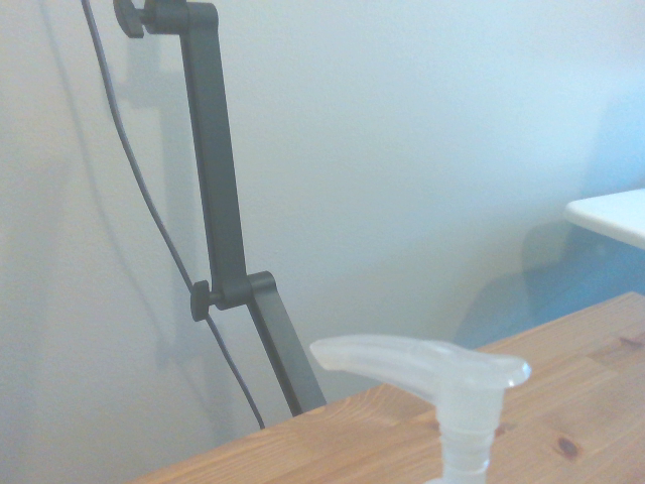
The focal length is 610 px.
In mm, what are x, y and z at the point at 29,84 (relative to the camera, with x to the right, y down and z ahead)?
(-214, -115, 452)

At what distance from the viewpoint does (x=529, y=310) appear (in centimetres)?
101.4

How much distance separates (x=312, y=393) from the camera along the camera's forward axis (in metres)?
0.453

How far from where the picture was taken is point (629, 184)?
101.7cm

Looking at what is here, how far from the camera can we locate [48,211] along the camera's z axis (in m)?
0.498

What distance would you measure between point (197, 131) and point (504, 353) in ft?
1.003

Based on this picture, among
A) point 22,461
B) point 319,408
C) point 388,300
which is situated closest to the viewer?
point 319,408

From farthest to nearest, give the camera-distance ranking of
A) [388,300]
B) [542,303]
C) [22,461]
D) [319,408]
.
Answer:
[542,303]
[388,300]
[22,461]
[319,408]

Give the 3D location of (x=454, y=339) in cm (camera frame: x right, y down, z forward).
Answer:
(19.7, 14.7, 92.4)

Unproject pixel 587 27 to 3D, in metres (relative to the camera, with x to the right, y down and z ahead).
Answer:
(0.340, -0.276, 0.796)

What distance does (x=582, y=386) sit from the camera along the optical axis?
474 mm

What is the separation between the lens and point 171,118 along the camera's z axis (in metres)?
0.521

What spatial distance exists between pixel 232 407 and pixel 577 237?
2.071 ft

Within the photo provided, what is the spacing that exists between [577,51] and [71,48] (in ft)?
2.077

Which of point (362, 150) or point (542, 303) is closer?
point (362, 150)

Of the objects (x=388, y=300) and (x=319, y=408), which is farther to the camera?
(x=388, y=300)

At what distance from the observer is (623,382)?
18.98 inches

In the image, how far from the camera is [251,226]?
624mm

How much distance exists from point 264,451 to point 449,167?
1.602 feet

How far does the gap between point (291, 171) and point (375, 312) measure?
0.837 feet

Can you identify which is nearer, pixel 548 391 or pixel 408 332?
pixel 548 391

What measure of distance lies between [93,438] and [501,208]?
58.7 cm

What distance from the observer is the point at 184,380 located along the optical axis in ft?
2.130
